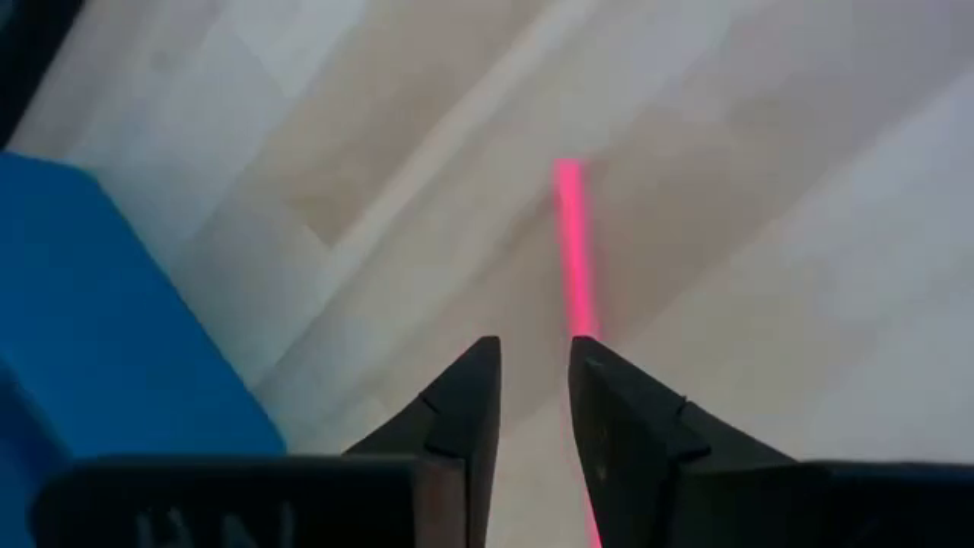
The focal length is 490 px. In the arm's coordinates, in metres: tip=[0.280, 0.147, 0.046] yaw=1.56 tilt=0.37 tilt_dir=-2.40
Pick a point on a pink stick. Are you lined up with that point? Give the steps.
Pink stick: pixel (572, 218)
Going straight down, the gripper lands at: (563, 327)
Gap right in the picture: about 0.003 m
Gap up in the picture: about 0.034 m
Picture right, in the arm's axes = (cos(yaw), sin(yaw)) = (cos(1.56), sin(1.56)) = (0.011, 1.000)
Picture up, in the arm's axes = (-sin(yaw), cos(yaw)) = (-1.000, 0.011)
Move = gap right * picture right + gap up * picture up = 0.003 * (0.011, 1.000) + 0.034 * (-1.000, 0.011) = (-0.034, 0.003) m
New position = tip + move = (0.280, 0.147) + (-0.034, 0.003) = (0.246, 0.150) m
Length of the move = sqrt((-0.034)^2 + 0.003^2) = 0.034 m
Lined up (within 0.02 m)? 0.034 >= 0.02, so no
